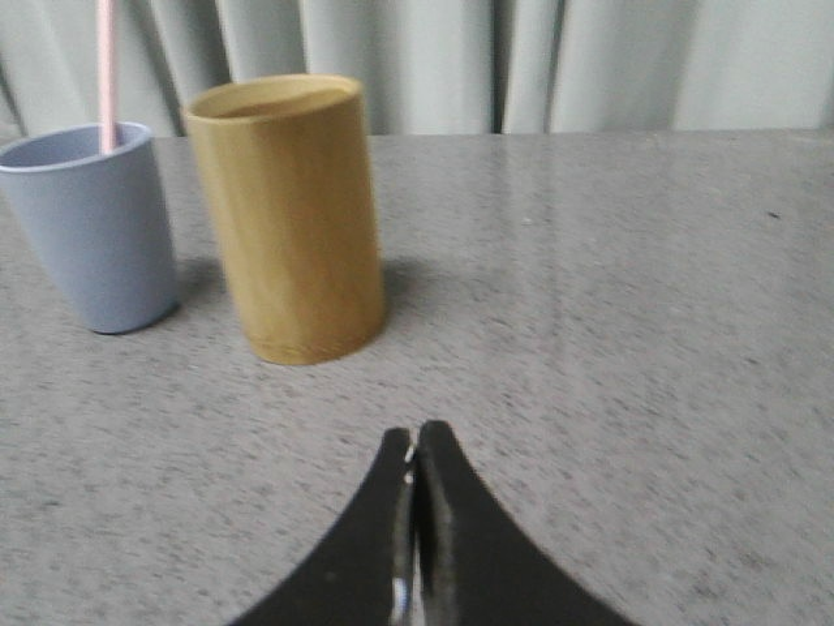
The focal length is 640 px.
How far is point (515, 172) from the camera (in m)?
0.54
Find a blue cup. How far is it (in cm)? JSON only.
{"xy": [87, 208], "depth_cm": 31.8}
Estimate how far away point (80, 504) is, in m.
0.26
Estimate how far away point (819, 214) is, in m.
0.43
